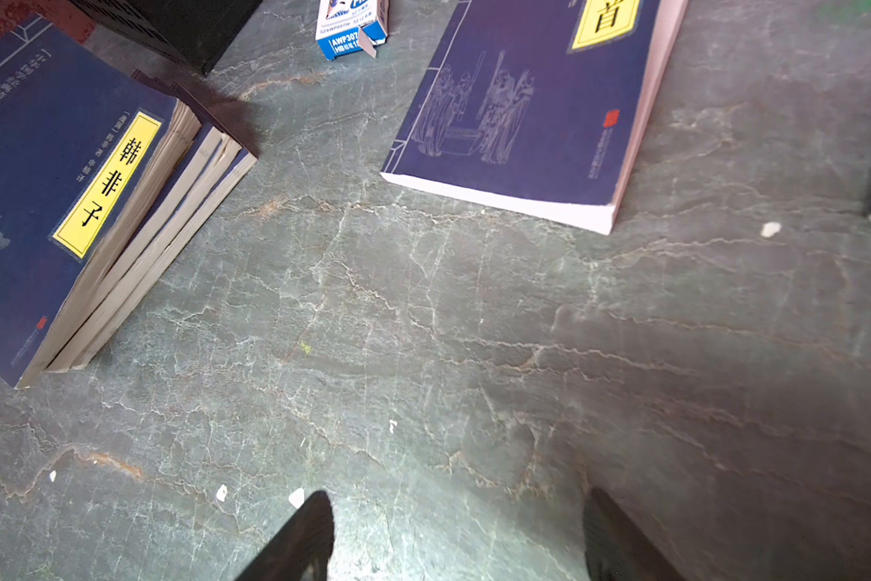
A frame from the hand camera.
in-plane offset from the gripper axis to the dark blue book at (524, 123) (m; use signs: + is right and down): [+0.03, -0.08]
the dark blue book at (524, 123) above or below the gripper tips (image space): above
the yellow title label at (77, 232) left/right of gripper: left
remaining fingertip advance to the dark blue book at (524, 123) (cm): 15
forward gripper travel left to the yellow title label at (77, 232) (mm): 158
